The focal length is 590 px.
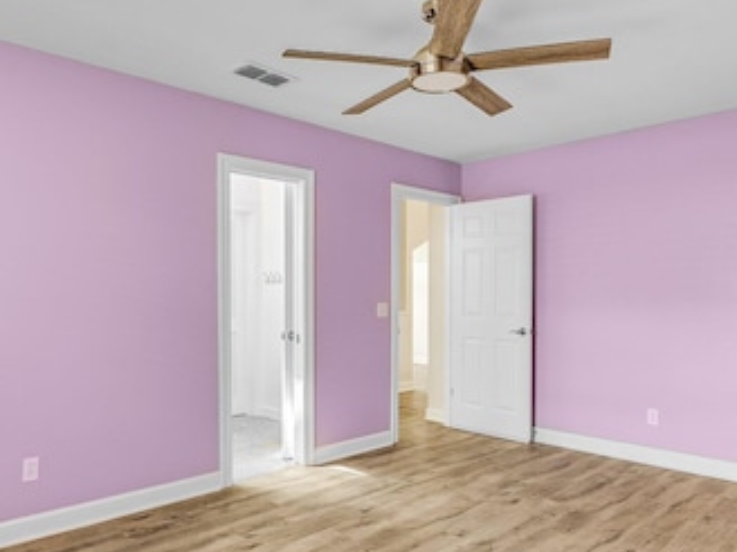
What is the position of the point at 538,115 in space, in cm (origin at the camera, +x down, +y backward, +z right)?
(-112, -426, 120)

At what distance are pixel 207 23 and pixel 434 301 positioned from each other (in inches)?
148

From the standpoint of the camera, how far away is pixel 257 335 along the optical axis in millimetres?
6296

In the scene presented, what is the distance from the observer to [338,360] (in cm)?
458

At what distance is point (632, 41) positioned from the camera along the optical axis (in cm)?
306

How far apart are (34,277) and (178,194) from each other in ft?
3.21

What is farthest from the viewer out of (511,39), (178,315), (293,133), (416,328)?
(416,328)

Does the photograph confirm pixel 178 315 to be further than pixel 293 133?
No

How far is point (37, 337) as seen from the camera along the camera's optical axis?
10.1 ft

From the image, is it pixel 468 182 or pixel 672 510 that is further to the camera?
pixel 468 182

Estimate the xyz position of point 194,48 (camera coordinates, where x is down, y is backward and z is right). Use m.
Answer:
(-1.18, -3.15, -0.92)

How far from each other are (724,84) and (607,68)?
87 cm

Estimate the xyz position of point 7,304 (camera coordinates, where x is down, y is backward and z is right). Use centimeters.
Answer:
(15, -298, -186)

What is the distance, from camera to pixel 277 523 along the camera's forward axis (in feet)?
10.5

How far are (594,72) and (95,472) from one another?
364 centimetres

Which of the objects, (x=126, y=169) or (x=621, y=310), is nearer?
(x=126, y=169)

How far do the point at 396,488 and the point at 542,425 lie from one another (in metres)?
1.84

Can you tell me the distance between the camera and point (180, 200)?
12.1ft

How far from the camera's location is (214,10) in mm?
2743

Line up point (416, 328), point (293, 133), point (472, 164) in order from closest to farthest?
1. point (293, 133)
2. point (472, 164)
3. point (416, 328)

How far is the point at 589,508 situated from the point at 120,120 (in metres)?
3.61

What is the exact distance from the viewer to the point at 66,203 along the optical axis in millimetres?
3209

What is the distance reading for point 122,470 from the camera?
3349 mm
